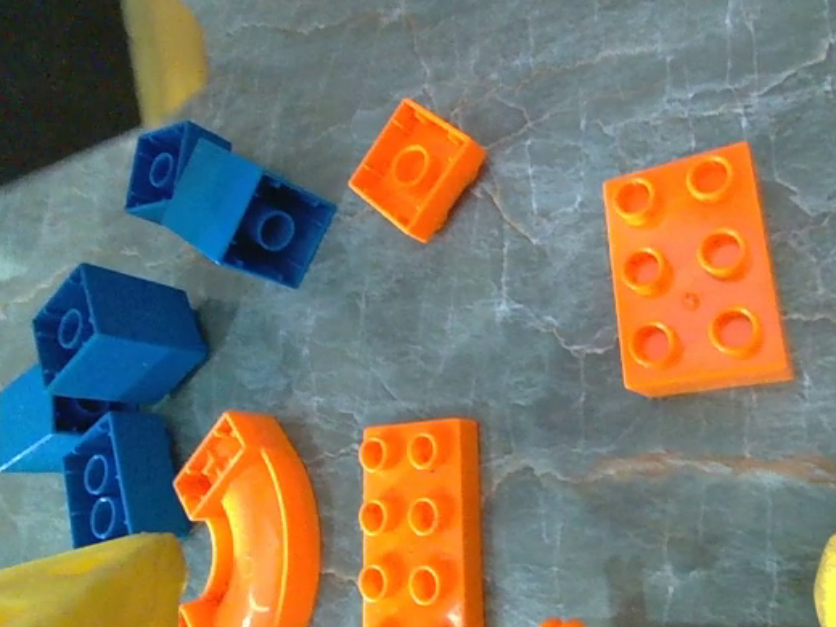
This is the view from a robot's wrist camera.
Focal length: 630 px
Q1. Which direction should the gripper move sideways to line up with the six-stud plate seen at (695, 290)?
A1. Right

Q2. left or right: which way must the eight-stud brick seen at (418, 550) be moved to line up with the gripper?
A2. Right

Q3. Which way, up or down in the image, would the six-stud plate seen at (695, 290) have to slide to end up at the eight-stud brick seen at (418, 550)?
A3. Down

